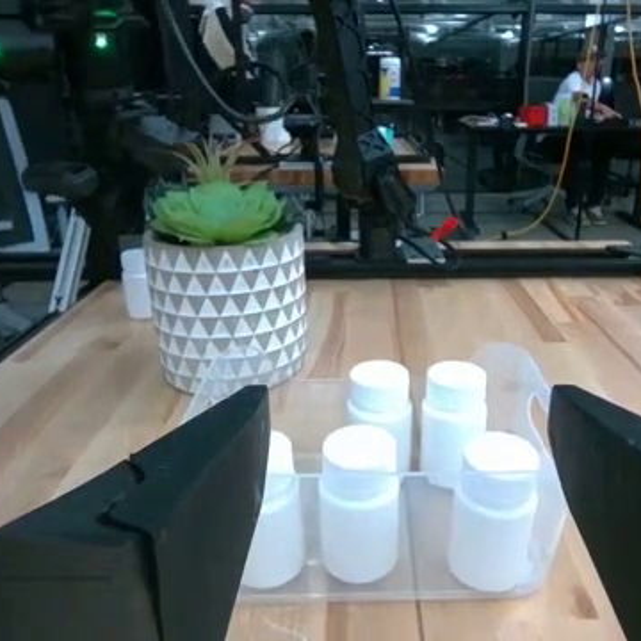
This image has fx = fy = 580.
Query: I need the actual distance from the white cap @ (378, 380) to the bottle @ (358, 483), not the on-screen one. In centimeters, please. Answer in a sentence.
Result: The actual distance between the white cap @ (378, 380) and the bottle @ (358, 483) is close to 9.8 cm.
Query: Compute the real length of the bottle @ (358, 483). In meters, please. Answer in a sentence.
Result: The physical length of the bottle @ (358, 483) comes to roughly 0.072 m.
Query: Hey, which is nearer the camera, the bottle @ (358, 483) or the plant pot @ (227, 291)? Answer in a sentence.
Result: Out of the bottle @ (358, 483) and the plant pot @ (227, 291), closest to the camera is the bottle.
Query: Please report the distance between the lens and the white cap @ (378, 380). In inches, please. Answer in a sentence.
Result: The white cap @ (378, 380) appears at a camera distance of 13.4 in.
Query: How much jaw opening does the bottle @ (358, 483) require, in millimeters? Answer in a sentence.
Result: The bottle @ (358, 483) has a width of 35 mm.
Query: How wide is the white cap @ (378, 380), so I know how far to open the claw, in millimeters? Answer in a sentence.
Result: To grasp the white cap @ (378, 380), the gripper must open about 35 mm.
